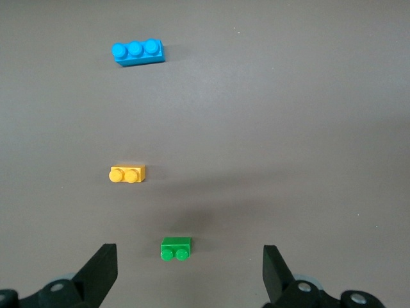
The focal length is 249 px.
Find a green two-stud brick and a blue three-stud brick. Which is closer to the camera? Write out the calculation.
Green two-stud brick: at (175, 249), depth ≈ 53.3 cm
Blue three-stud brick: at (137, 52), depth ≈ 47.6 cm
Depths: 47.6 < 53.3
Closer: blue three-stud brick
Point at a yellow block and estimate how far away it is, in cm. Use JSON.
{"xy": [126, 174], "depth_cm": 50.5}
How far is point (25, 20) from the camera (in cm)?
50.5
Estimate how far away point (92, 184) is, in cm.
55.7
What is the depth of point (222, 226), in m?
0.57
